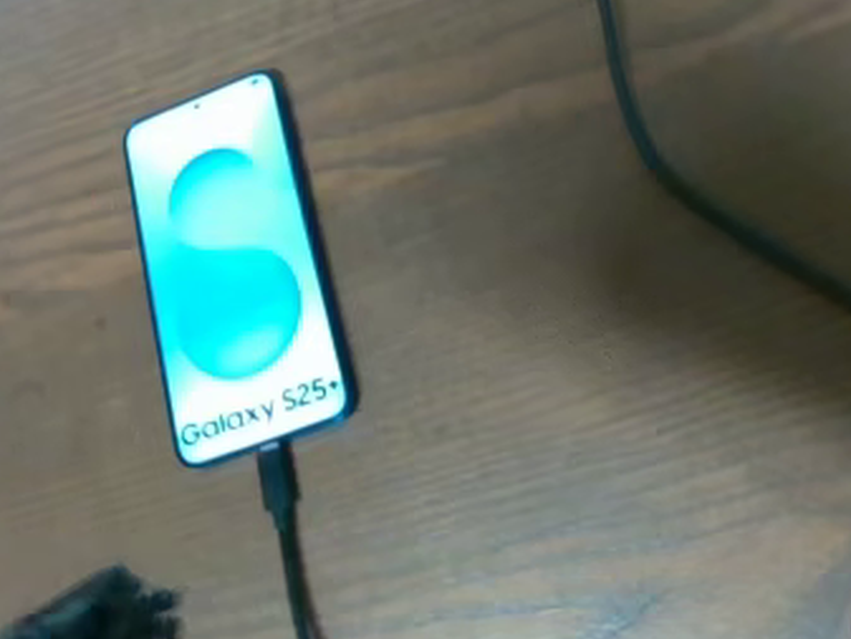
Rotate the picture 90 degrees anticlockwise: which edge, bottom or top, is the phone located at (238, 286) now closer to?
bottom

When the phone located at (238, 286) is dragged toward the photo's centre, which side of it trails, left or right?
left

